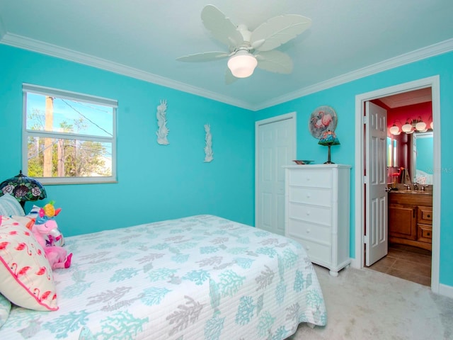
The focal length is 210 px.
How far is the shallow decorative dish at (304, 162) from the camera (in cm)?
285.0
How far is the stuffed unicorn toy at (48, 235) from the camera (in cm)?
120.7
